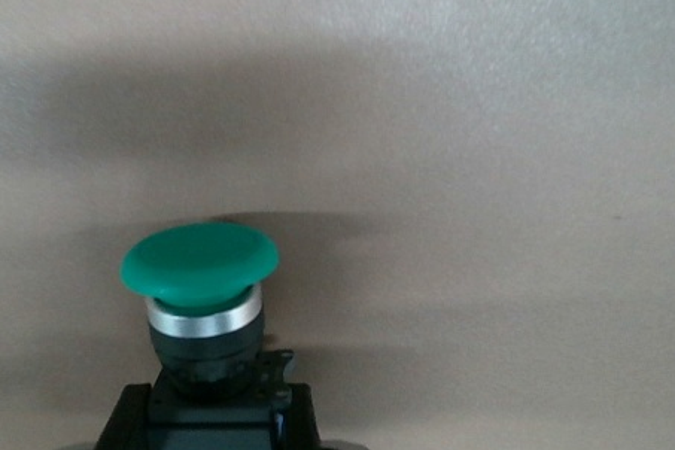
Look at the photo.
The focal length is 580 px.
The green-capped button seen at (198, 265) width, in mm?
38

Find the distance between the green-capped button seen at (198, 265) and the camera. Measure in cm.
13.7

